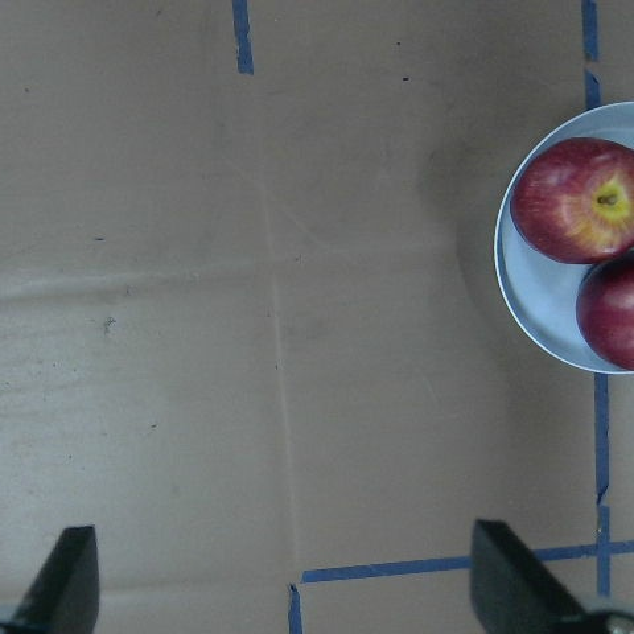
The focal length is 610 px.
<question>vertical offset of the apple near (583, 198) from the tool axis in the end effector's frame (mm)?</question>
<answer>Up 107 mm.</answer>
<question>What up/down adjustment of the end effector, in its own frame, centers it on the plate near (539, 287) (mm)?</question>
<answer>Up 52 mm.</answer>
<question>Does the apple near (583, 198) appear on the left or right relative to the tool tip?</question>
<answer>Right.</answer>
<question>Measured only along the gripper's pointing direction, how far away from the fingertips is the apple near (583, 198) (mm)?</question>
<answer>214 mm.</answer>
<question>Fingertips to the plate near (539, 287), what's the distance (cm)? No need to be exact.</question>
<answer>35 cm.</answer>
